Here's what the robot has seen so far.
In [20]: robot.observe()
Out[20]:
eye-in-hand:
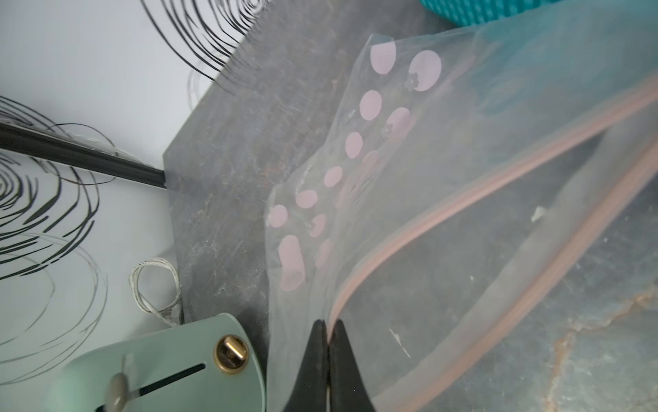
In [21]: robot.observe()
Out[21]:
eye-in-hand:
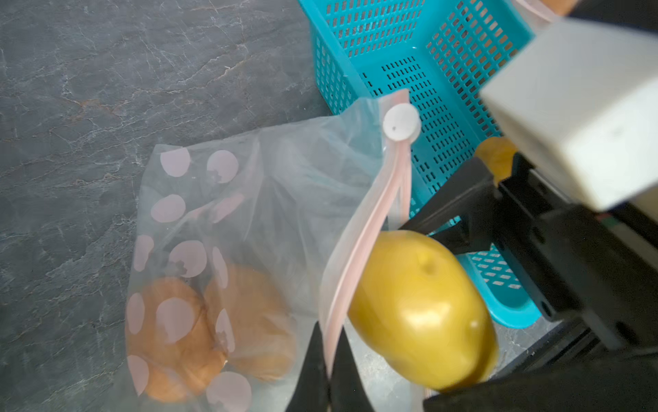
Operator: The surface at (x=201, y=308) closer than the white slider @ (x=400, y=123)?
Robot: no
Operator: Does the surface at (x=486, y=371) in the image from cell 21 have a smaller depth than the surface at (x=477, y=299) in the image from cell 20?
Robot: yes
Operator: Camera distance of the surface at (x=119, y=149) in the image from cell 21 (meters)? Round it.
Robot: 0.24
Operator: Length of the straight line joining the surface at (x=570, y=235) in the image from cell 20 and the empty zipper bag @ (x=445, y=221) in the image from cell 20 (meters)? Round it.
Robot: 0.08
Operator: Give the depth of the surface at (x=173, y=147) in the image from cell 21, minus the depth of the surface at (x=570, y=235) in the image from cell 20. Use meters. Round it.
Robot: 0.09
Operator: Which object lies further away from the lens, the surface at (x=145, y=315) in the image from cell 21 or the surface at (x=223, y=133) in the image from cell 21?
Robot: surface at (x=223, y=133) in the image from cell 21
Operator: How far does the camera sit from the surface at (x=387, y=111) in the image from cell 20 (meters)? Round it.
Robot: 0.25
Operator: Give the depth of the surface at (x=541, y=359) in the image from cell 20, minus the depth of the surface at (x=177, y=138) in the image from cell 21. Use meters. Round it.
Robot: -0.09
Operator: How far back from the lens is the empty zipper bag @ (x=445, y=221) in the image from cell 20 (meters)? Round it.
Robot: 0.20
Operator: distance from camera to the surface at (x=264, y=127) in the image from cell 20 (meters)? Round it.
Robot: 0.37
